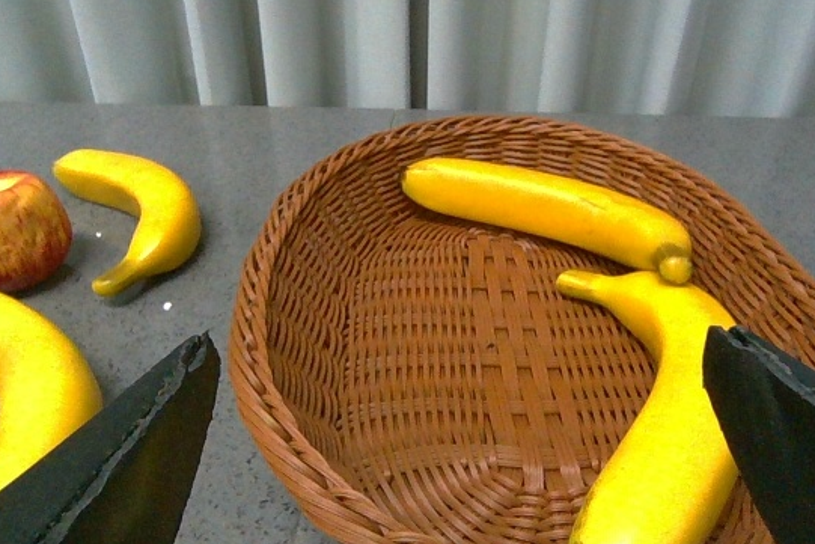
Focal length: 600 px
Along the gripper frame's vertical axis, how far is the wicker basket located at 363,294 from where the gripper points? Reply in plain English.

The up/down move of the end effector in its own frame that lines it up with the wicker basket located at 363,294 is 14.4 centimeters down.

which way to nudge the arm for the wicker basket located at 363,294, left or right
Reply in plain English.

Aligning the TCP with the wicker basket located at 363,294 requires a shift to the left.

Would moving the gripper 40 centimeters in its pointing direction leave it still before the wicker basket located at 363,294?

no

